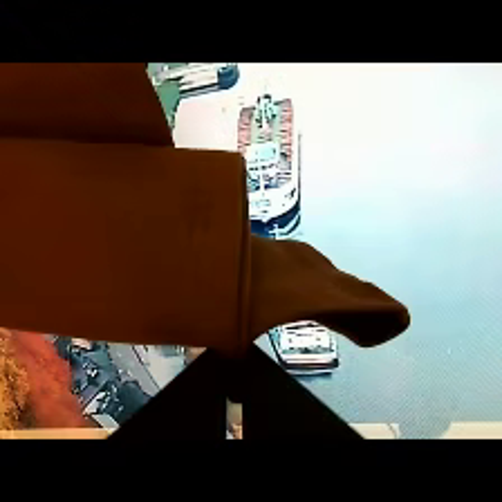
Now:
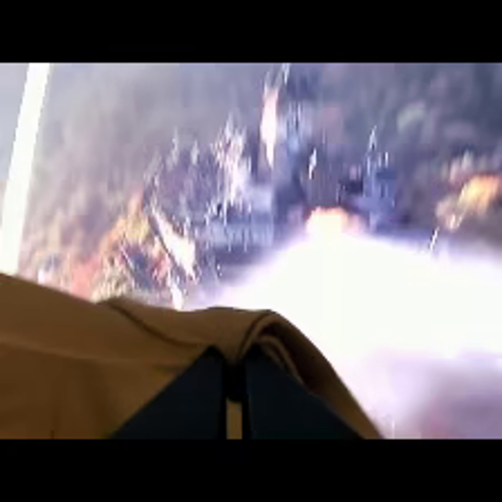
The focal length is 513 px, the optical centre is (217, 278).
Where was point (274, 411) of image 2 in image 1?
on the gripper
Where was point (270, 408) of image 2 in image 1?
on the gripper
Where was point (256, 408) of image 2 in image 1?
on the gripper
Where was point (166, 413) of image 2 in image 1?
on the gripper
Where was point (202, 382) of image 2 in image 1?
on the gripper
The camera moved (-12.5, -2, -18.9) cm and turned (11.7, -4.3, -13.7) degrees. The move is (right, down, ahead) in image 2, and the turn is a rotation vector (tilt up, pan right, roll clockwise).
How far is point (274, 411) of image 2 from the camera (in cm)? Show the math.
Match in image 1: it moves with the camera, so can't triangulate
Depth ≈ 11.4 cm
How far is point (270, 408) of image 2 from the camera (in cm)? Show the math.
Match in image 1: it moves with the camera, so can't triangulate
Depth ≈ 11.6 cm
